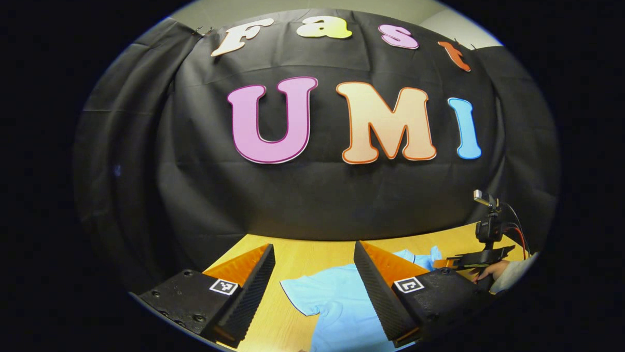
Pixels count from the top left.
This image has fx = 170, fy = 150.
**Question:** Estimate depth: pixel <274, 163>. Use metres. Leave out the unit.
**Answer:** 0.477

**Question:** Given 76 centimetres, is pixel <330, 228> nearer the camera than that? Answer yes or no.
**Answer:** Yes.

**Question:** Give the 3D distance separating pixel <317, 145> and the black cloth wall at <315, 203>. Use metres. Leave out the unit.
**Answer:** 0.197

